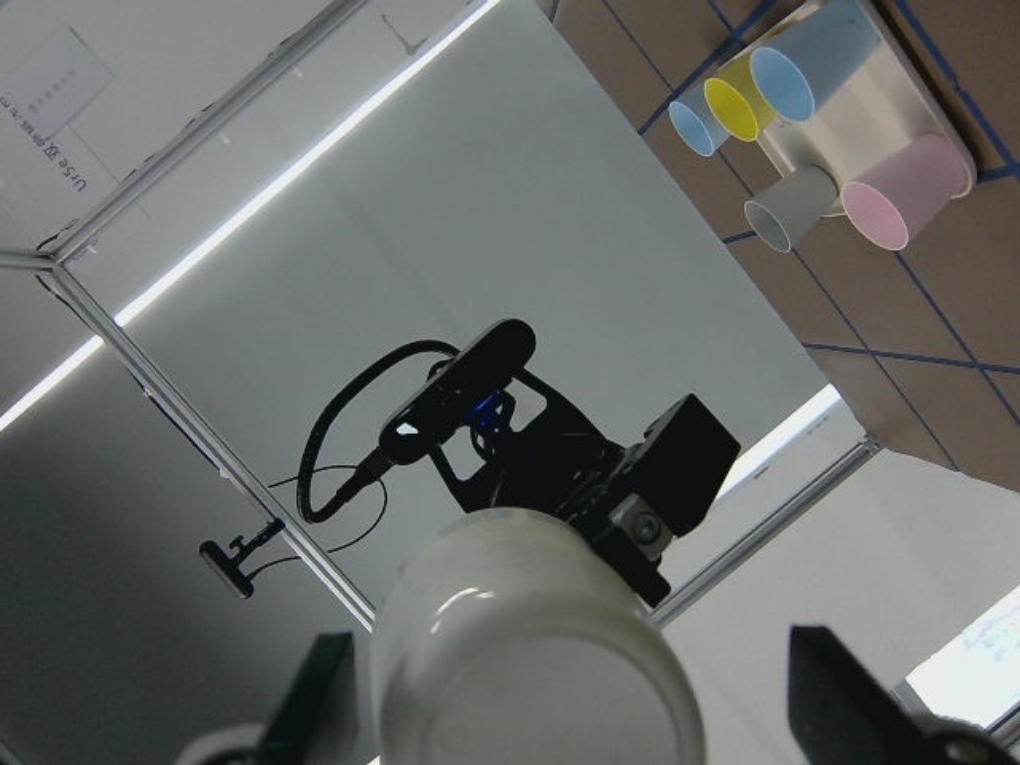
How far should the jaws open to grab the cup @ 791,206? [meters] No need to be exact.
~0.07 metres.

